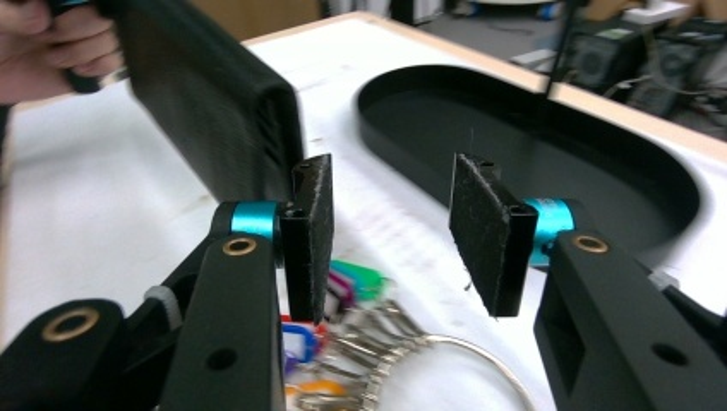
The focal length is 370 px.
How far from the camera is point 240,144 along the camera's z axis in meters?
0.147

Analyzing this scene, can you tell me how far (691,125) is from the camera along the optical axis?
4.874ft

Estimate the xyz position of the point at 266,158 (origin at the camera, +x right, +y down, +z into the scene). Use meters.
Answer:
(-0.036, -0.017, 0.139)

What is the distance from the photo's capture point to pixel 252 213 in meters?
0.082

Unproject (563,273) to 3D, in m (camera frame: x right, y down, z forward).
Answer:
(0.036, 0.012, 0.067)

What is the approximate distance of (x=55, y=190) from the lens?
0.328 metres

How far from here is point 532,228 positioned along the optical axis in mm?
76

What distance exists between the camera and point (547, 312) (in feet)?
0.247

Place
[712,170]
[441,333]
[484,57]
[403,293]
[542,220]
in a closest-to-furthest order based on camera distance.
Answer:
[542,220]
[441,333]
[403,293]
[712,170]
[484,57]

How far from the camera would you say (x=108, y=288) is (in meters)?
0.246

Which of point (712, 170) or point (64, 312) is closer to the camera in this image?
point (64, 312)

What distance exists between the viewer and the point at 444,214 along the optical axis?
0.280 meters

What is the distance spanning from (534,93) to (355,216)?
0.211 metres

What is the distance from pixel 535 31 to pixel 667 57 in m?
1.129

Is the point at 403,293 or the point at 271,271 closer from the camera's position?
the point at 271,271

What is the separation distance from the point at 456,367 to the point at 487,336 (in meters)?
0.026

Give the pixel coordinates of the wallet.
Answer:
(206, 103)

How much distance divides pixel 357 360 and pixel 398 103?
28.7 cm
